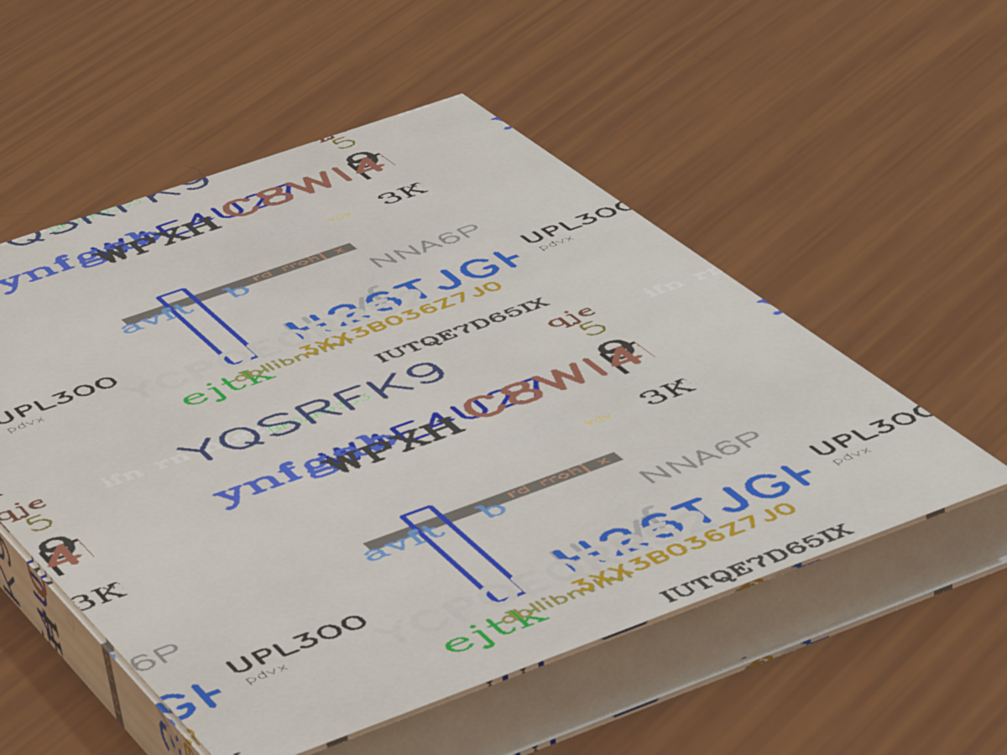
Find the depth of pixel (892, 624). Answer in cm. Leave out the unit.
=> 70.2
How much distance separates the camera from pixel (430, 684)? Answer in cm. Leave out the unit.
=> 67.4
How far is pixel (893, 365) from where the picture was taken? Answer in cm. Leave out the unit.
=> 78.4
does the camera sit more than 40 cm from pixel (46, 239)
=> Yes.
